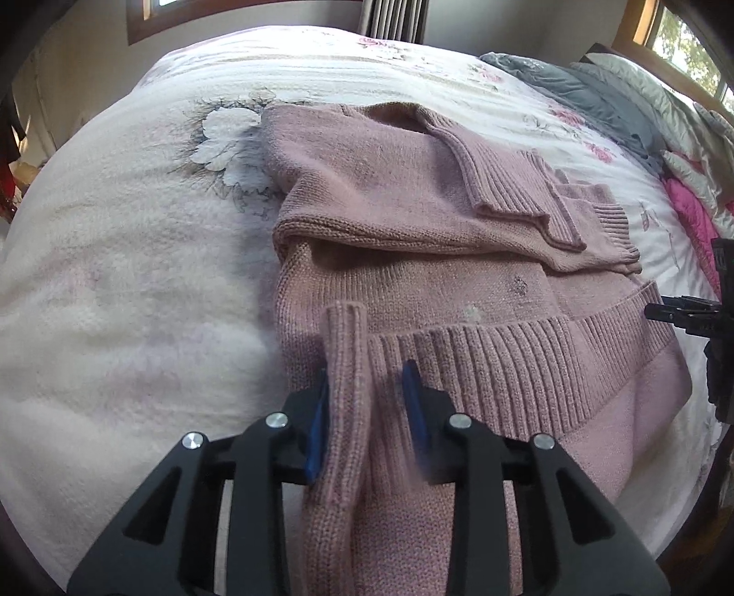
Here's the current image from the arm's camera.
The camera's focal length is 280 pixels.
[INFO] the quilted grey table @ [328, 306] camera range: Can't see any quilted grey table.
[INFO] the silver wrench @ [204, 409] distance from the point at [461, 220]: Not in the image.
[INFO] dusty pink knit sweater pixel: [413, 220]
